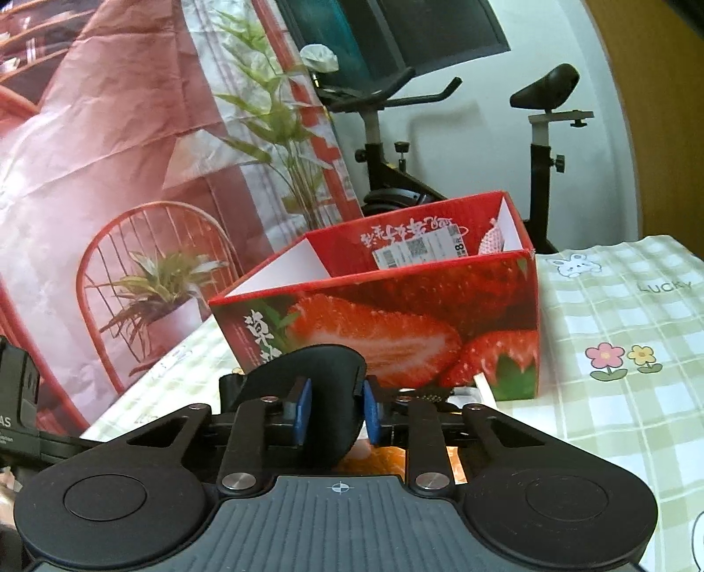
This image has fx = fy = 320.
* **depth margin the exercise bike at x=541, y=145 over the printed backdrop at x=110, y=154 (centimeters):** 17
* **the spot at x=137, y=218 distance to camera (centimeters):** 62
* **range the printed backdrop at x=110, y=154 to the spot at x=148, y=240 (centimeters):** 23
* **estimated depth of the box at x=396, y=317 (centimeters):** 24
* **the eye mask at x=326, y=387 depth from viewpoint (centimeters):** 14
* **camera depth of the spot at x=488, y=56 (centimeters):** 85
